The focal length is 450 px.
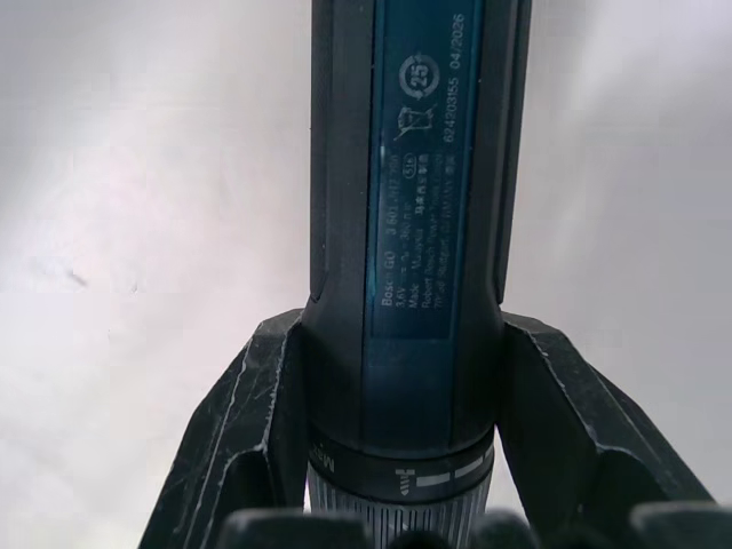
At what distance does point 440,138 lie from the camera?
0.064m

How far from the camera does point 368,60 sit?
0.063m

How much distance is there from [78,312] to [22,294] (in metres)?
0.021

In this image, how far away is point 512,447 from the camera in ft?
0.271

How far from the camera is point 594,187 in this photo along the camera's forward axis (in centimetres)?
12.0

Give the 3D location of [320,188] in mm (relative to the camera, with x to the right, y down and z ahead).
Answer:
(-7, -13, 71)

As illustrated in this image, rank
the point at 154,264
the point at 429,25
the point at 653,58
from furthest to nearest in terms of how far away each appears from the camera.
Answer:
the point at 154,264
the point at 653,58
the point at 429,25

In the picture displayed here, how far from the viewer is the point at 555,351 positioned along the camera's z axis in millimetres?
72

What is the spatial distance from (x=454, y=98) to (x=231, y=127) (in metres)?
0.086

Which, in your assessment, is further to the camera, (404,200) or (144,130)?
(144,130)

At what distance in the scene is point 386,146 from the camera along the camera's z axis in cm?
6.4

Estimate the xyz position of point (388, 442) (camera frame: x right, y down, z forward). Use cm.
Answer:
(0.3, 2.9, 7.6)

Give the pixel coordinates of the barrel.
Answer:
[418,229]

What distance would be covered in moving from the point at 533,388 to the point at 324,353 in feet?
0.114

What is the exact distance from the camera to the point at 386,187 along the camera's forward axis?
6.6 centimetres

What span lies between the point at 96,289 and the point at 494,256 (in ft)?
0.435

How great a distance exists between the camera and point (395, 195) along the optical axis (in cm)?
6.6

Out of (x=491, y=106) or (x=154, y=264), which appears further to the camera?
(x=154, y=264)
